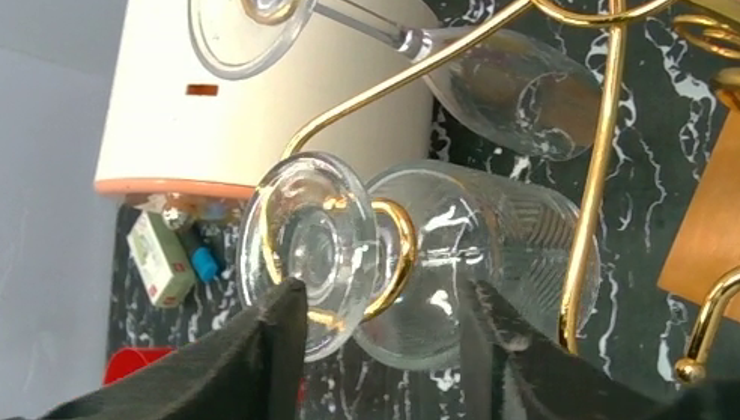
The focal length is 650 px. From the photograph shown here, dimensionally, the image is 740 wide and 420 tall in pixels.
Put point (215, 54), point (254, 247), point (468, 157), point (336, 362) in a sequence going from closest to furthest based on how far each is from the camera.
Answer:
point (254, 247) < point (215, 54) < point (468, 157) < point (336, 362)

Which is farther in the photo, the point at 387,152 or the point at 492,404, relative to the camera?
the point at 387,152

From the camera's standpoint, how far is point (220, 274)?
0.766 m

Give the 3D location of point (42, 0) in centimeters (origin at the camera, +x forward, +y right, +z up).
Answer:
(77.8, -37.7, 24.2)

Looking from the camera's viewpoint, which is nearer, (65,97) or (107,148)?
(107,148)

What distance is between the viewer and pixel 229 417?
0.082m

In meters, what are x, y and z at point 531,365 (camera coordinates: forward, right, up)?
(0.090, 0.023, -0.022)

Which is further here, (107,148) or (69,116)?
(69,116)

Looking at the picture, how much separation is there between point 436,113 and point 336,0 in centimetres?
37.1

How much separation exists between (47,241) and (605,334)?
759mm

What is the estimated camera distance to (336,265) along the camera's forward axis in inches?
6.35

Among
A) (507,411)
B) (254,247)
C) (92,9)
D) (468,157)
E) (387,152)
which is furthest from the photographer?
(92,9)

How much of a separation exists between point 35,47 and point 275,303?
36.34 inches

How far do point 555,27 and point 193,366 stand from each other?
49.3 cm

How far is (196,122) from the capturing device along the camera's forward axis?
1.317 ft

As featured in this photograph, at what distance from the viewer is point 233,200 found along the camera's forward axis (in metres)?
0.413

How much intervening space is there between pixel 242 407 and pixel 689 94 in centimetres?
44.0

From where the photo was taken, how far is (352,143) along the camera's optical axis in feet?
1.380

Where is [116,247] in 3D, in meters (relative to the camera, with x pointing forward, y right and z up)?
(0.946, -0.357, -0.054)

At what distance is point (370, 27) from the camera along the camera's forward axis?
239 millimetres

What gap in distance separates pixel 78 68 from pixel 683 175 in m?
0.848

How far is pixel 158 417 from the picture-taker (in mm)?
71

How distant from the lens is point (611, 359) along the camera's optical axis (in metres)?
0.450
